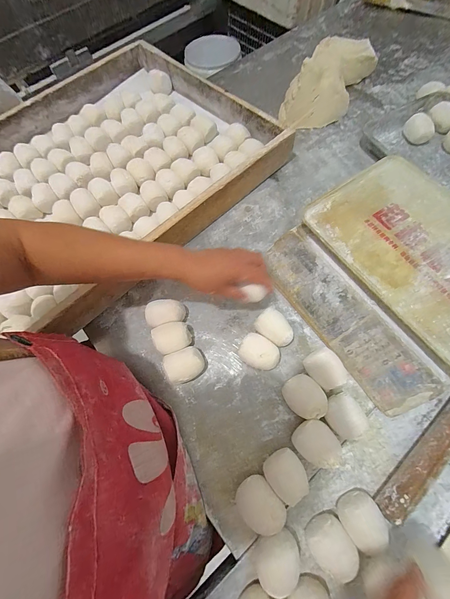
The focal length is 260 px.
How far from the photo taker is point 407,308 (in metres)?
0.37

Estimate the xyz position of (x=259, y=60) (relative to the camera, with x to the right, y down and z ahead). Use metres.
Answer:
(0.101, -0.712, 0.771)

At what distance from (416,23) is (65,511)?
1.41 metres

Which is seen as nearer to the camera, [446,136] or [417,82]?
[446,136]

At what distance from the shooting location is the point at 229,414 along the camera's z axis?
0.42m

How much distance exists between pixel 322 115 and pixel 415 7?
650mm

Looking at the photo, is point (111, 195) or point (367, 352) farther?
point (111, 195)

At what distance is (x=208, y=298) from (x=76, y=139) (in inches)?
20.37

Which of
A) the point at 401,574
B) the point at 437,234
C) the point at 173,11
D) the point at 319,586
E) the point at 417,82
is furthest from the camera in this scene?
the point at 173,11

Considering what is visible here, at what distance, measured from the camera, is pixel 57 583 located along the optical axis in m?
0.16

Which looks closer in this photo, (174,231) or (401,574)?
(401,574)

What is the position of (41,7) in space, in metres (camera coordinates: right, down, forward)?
(-0.803, -1.278, 1.132)

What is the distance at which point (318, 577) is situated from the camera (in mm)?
342

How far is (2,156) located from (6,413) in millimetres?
693

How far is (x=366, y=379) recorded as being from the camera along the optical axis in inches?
16.01

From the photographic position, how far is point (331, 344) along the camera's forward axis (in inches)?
17.10

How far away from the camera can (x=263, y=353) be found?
0.41m

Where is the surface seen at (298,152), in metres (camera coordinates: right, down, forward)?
(0.179, -0.357, 0.629)

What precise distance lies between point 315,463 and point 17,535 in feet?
1.09

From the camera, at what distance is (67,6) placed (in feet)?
3.71

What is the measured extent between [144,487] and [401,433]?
0.38 meters

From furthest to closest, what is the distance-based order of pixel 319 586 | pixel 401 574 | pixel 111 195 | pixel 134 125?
1. pixel 134 125
2. pixel 111 195
3. pixel 319 586
4. pixel 401 574

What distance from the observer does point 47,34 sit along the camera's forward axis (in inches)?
45.07
